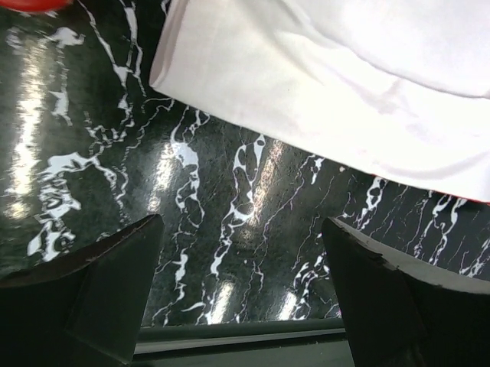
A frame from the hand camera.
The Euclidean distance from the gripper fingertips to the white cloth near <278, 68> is 137 mm.
